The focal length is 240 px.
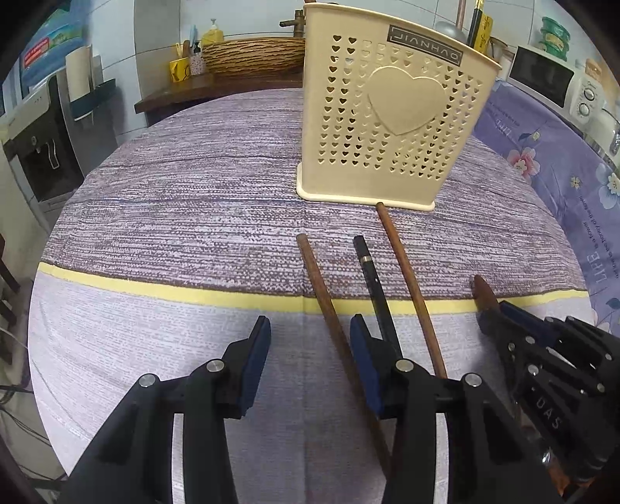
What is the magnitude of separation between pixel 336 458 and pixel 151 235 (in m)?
0.200

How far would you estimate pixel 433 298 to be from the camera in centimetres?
14.9

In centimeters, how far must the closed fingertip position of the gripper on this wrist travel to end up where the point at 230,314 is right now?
4.7

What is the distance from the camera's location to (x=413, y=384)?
0.067m

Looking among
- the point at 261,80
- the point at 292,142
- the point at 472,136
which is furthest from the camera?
the point at 261,80

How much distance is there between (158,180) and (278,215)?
0.140 metres

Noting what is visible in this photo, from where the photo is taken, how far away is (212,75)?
0.634 meters

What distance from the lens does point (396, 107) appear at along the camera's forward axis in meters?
0.127

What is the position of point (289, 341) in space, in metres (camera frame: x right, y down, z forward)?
(-0.011, 0.045, 0.126)

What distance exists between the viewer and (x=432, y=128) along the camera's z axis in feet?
0.454

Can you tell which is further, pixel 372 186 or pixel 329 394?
pixel 372 186

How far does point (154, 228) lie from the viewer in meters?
0.166

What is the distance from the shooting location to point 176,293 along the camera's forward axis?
0.135 metres

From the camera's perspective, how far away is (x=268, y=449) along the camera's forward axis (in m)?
0.089

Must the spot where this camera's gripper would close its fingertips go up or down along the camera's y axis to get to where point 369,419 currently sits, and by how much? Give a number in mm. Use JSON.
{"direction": "down", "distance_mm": 48}

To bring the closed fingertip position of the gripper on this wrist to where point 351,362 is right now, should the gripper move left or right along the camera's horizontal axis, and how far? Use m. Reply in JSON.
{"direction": "right", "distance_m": 0.023}

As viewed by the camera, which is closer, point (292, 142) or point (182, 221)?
point (182, 221)

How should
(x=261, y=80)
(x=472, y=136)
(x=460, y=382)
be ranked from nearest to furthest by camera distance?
(x=460, y=382), (x=472, y=136), (x=261, y=80)

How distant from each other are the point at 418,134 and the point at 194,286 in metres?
0.189

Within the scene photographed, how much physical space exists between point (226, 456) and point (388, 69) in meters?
0.193

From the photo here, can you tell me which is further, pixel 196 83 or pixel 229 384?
pixel 196 83

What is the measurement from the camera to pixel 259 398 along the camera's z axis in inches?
4.14

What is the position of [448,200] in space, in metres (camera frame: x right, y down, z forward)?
(0.150, -0.065, 0.222)

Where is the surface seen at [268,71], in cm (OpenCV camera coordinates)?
(-13.0, -58.4, 55.6)

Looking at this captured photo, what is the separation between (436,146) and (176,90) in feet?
2.607

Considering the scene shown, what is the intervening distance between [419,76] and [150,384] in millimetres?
210

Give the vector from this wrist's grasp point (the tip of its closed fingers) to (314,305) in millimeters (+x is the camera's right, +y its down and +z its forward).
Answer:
(2, -8, 9)
